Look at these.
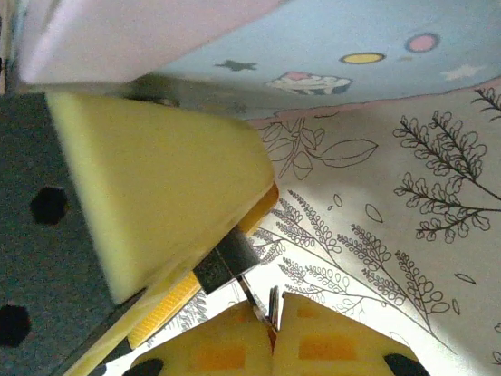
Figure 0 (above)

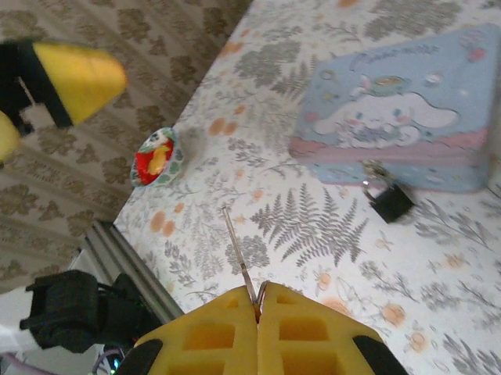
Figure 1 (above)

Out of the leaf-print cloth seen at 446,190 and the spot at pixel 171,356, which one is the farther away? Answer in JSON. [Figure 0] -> {"value": "leaf-print cloth seen at 446,190"}
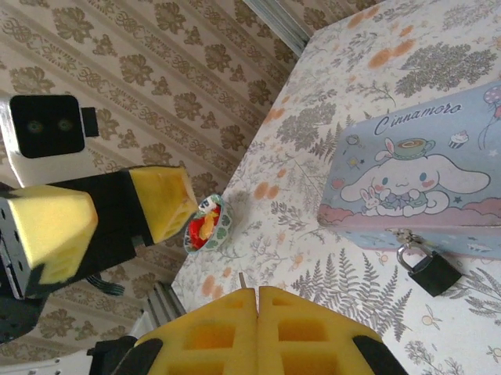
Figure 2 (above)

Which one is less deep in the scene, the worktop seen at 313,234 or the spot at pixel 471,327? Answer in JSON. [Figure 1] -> {"value": "spot at pixel 471,327"}
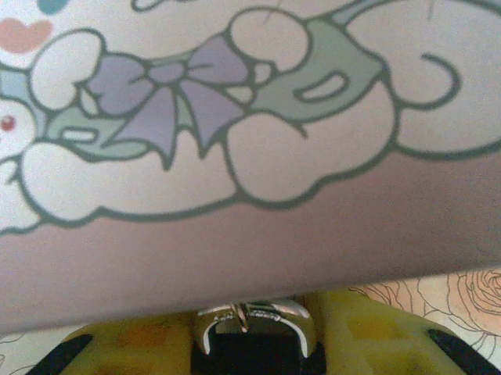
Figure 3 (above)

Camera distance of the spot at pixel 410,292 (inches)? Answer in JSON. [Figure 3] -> {"value_in": 3.5}
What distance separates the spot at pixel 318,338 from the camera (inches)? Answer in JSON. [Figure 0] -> {"value_in": 2.8}
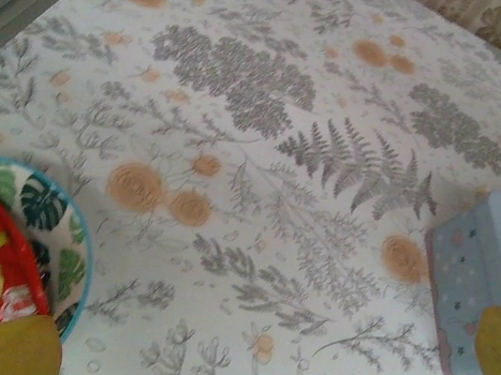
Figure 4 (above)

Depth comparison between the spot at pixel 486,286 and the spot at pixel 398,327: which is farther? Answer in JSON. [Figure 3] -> {"value": "spot at pixel 486,286"}
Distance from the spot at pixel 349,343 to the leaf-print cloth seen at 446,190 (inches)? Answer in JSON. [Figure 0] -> {"value_in": 1.9}
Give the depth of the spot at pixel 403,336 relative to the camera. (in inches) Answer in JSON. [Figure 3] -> {"value_in": 2.4}
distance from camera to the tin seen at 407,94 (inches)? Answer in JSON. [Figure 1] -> {"value_in": 10.7}
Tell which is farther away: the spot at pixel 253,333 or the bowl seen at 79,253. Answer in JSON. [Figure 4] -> {"value": "spot at pixel 253,333"}
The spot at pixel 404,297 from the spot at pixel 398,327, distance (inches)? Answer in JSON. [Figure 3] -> {"value_in": 1.1}
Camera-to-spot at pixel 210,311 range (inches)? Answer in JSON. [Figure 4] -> {"value_in": 10.7}
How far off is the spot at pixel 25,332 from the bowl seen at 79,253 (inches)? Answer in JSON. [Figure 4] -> {"value_in": 5.3}
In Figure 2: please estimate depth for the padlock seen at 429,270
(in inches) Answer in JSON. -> {"value_in": 10.3}
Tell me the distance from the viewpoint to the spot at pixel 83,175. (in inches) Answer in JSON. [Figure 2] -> {"value_in": 8.8}
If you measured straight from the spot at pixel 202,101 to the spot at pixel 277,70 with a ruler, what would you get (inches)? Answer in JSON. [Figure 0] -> {"value_in": 0.9}
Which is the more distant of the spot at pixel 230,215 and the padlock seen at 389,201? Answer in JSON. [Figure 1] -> {"value": "spot at pixel 230,215"}
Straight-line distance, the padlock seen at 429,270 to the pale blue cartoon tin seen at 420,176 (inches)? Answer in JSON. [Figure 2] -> {"value_in": 3.2}
